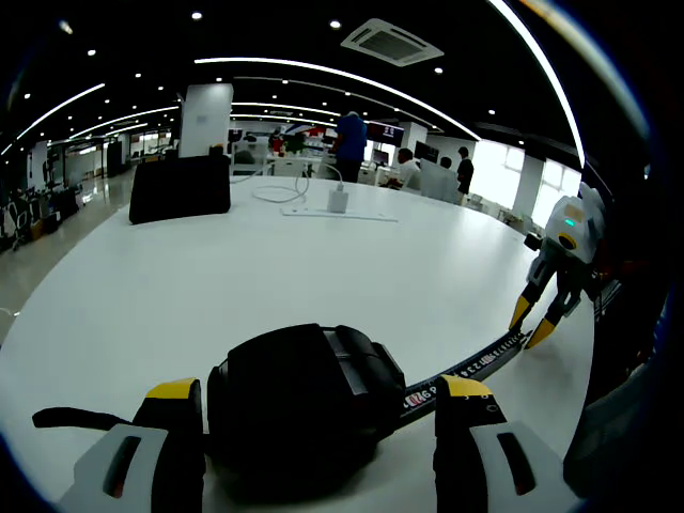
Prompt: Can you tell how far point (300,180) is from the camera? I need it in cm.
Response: Around 92.4 cm

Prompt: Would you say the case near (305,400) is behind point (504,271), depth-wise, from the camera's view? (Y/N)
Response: N

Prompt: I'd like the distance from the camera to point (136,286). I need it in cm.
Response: Around 18.7 cm

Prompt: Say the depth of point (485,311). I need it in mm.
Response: Around 258 mm

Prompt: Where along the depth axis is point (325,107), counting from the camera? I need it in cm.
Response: Around 530.2 cm

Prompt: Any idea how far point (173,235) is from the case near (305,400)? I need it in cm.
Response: Around 36.8 cm

